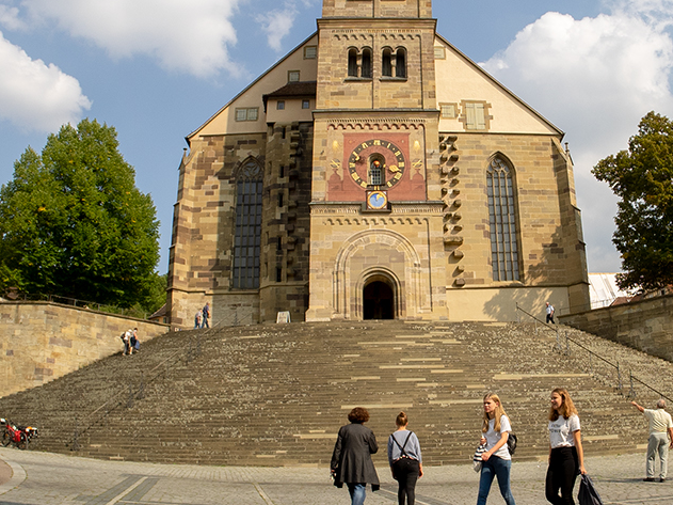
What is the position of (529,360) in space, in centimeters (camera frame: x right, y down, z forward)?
(641, 355, 2878)

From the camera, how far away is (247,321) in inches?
1657

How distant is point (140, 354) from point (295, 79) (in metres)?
19.3

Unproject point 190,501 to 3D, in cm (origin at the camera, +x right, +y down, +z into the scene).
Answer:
(-207, 357, 1319)

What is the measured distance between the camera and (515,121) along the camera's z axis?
4445 centimetres

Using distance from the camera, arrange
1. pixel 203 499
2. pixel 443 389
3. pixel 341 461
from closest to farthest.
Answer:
1. pixel 341 461
2. pixel 203 499
3. pixel 443 389

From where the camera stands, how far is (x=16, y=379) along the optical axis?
1328 inches

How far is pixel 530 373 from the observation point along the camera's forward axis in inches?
1061

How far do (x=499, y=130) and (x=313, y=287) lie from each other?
1325 centimetres

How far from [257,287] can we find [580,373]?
19.8 meters

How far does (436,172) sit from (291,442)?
70.0ft

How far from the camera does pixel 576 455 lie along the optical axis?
29.8 feet

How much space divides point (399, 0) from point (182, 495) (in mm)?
35887

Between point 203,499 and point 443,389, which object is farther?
point 443,389

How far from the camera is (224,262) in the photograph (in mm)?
43293

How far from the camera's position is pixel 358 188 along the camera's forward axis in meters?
40.4

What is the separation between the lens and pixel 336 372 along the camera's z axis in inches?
1094

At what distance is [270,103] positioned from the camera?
45.5m

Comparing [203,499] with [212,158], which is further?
[212,158]

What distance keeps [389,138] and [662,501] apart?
30.6m

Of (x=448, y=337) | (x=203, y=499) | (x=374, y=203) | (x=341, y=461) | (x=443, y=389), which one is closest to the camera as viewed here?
(x=341, y=461)

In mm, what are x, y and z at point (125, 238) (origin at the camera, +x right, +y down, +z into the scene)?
(-9981, -717, 43361)
